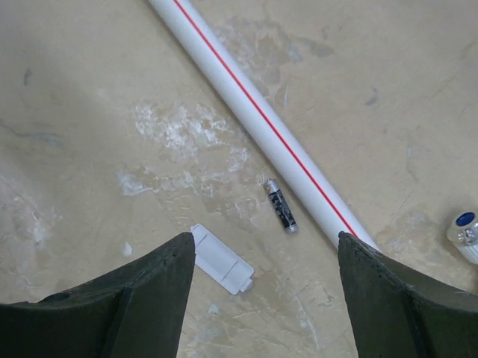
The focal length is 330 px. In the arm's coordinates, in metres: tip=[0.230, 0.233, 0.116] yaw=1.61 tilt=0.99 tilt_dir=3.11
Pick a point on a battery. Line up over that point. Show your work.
Battery: pixel (283, 210)
Where the gripper would land: (251, 240)
Error right in the picture ≈ 0.023 m
Error up in the picture ≈ 0.022 m
Picture right, in the arm's axes = (cos(yaw), sin(yaw)) = (cos(1.61), sin(1.61)) = (-0.039, 0.999)
Picture up, in the arm's axes = (-sin(yaw), cos(yaw)) = (-0.999, -0.039)
Move = error right × picture right + error up × picture up = 0.023 × (-0.039, 0.999) + 0.022 × (-0.999, -0.039) = (-0.023, 0.022) m
Goal = tip + move = (0.230, 0.233) + (-0.023, 0.022) = (0.207, 0.255) m
Distance to move = √((-0.023)² + 0.022²) = 0.032 m
Already lined up (within 0.02 m)? 0.032 ≥ 0.02, so no
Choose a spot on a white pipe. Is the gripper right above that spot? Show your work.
White pipe: pixel (258, 118)
Where the gripper would land: (251, 240)
Error right in the picture ≈ 0.002 m
Error up in the picture ≈ 0.085 m
Picture right, in the arm's axes = (cos(yaw), sin(yaw)) = (cos(1.61), sin(1.61)) = (-0.039, 0.999)
Picture up, in the arm's axes = (-sin(yaw), cos(yaw)) = (-0.999, -0.039)
Move = error right × picture right + error up × picture up = 0.002 × (-0.039, 0.999) + 0.085 × (-0.999, -0.039) = (-0.085, -0.001) m
Goal = tip + move = (0.230, 0.233) + (-0.085, -0.001) = (0.145, 0.232) m
Distance to move = √((-0.085)² + (-0.001)²) = 0.085 m
Lined up (within 0.02 m)? 0.085 ≥ 0.02, so no
